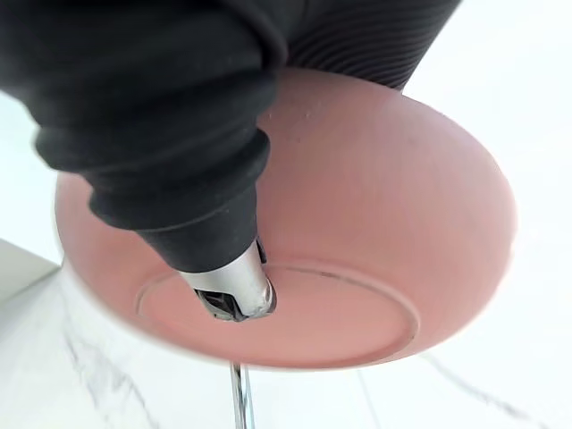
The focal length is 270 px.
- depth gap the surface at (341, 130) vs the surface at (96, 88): 1.7 inches
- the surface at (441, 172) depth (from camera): 3.2 inches
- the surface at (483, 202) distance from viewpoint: 3.4 inches
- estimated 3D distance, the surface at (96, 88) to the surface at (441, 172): 3.4 inches
